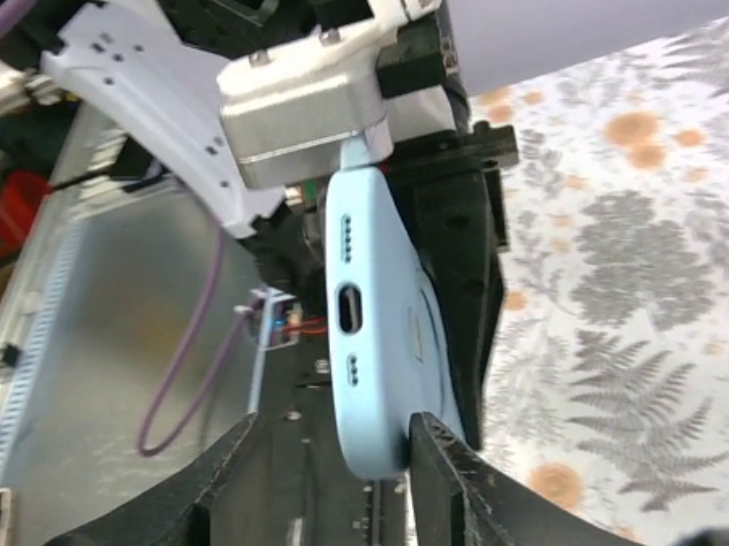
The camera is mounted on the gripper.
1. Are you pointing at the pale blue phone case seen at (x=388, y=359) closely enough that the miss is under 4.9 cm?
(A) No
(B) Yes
(B)
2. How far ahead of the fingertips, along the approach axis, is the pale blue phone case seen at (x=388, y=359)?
0.8 cm
